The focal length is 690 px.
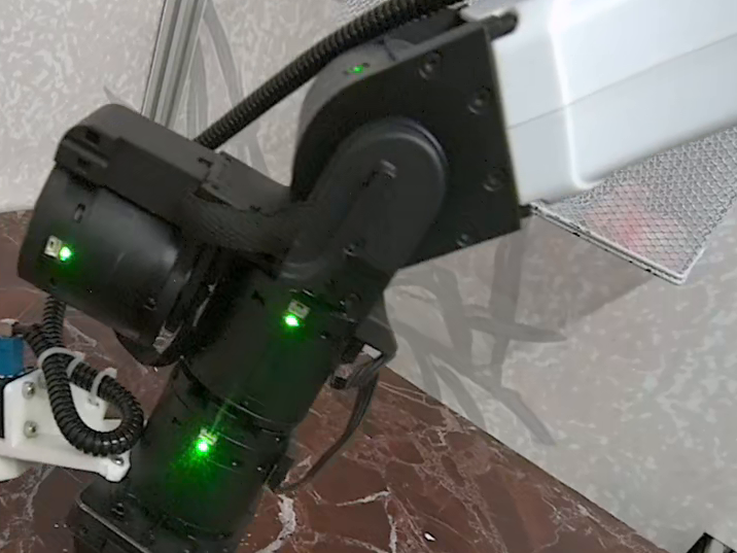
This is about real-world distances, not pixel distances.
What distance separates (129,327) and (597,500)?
2.047 ft

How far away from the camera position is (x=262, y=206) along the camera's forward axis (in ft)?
0.82

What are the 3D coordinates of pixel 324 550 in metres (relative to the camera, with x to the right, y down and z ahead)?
(-0.029, 0.175, 0.461)

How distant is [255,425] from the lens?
0.26 metres

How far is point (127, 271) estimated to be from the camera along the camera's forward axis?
24.0 cm

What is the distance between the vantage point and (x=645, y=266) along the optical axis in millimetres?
598

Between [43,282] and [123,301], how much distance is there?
0.100 feet

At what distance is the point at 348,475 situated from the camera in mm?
550

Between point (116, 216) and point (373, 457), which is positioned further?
point (373, 457)

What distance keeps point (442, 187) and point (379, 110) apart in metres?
0.03

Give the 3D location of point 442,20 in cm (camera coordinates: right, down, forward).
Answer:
(1.9, -7.3, 24.7)

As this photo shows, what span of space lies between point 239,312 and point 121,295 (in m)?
0.04

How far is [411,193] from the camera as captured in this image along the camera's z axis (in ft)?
0.73

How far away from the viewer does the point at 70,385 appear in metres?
0.28

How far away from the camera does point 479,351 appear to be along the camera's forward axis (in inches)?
30.83

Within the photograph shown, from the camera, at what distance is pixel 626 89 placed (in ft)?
0.77

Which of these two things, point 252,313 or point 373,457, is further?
point 373,457

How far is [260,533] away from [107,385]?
204 millimetres

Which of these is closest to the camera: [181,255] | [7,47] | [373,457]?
[181,255]

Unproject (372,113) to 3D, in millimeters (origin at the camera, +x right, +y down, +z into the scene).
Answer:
(-2, -44, 224)

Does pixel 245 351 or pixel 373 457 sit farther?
pixel 373 457

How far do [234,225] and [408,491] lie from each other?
382 mm

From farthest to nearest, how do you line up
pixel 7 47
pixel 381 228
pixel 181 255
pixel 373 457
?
pixel 7 47, pixel 373 457, pixel 181 255, pixel 381 228
